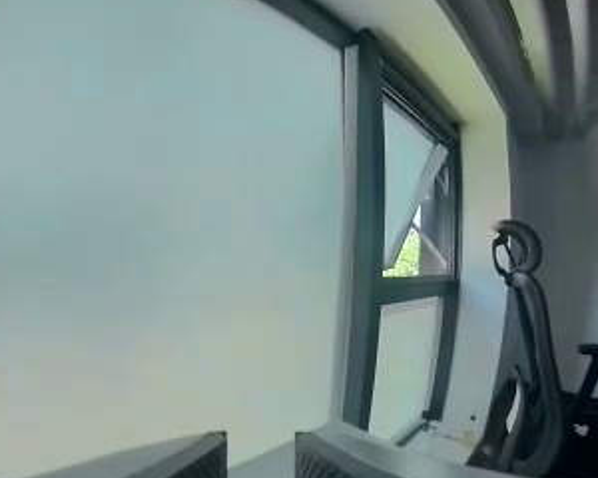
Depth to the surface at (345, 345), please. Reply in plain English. The distance between the lens and the surface at (345, 345) is 36.9 inches.
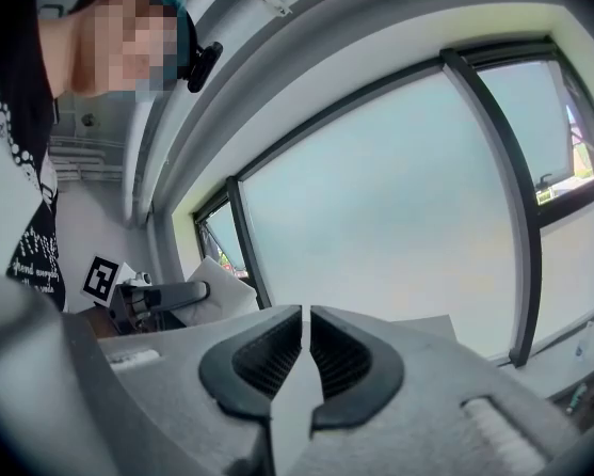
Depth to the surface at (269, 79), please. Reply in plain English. The distance between the lens and the surface at (269, 79) is 22.8 inches.
